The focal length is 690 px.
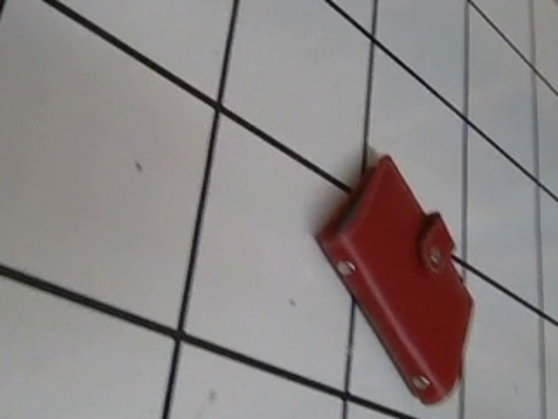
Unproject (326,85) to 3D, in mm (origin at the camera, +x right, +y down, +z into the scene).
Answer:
(23, -62, 356)

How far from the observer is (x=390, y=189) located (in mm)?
349

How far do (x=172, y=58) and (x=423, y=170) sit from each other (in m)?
0.185

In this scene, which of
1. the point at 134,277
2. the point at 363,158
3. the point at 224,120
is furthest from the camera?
the point at 363,158

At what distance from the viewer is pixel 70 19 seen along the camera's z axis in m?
0.244

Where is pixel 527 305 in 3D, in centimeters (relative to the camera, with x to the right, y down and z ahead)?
(16.2, 6.4, 47.2)

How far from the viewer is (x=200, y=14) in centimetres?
29.7

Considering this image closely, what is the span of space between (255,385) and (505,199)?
27.1 cm

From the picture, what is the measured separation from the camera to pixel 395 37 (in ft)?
1.376

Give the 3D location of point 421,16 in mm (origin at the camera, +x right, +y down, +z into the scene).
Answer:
(88, -121, 449)

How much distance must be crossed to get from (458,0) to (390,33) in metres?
0.105

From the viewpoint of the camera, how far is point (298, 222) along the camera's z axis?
316mm

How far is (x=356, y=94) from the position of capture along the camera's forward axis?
14.74 inches

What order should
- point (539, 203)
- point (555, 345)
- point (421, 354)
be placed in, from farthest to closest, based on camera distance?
point (539, 203) > point (555, 345) > point (421, 354)

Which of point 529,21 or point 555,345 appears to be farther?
point 529,21

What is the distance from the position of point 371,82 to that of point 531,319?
0.654ft

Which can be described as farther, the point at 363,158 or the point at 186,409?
the point at 363,158

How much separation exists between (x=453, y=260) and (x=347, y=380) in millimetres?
127

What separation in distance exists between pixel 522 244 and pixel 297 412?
259 millimetres

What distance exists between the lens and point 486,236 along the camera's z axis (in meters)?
0.449

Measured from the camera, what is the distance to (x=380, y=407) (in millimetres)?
331

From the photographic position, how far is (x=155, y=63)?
271 mm

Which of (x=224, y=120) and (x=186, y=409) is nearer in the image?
(x=186, y=409)
